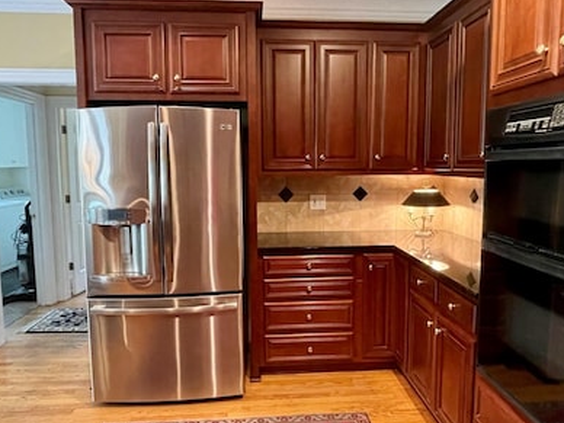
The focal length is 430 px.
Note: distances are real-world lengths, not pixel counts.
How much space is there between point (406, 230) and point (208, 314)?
173 centimetres

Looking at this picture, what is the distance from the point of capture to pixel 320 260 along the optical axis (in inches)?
116

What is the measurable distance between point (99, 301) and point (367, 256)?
1723mm

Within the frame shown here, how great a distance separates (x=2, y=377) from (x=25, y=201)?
341cm

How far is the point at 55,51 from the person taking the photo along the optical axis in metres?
3.25

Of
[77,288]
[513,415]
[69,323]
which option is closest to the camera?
[513,415]

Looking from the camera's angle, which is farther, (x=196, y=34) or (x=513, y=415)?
(x=196, y=34)

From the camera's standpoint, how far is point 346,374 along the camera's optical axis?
3.08 meters

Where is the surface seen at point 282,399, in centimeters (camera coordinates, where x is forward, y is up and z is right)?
(280, -120, 1)

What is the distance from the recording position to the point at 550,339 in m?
1.36

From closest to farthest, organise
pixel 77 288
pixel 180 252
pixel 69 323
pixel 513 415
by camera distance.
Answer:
pixel 513 415 → pixel 180 252 → pixel 69 323 → pixel 77 288

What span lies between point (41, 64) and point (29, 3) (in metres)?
0.43

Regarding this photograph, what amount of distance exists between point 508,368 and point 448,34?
1.92 meters

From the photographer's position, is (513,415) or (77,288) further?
(77,288)

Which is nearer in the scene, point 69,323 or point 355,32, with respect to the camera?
point 355,32

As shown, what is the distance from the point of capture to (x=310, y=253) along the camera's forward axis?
292 centimetres

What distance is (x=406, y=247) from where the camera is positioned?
298 centimetres

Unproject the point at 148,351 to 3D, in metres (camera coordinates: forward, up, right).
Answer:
(2.69, -0.85, -0.81)

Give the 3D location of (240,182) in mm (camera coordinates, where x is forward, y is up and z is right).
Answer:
(2648, 180, -249)

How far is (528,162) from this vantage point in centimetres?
141

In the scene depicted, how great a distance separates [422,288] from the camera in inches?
99.7

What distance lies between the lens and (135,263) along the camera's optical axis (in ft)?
8.50

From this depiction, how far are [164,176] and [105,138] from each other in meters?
0.40
